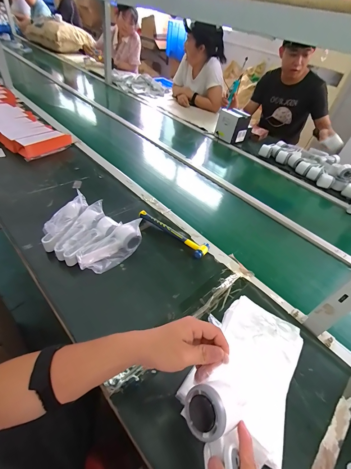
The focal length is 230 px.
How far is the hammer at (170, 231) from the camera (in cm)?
71.6
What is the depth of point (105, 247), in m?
0.585
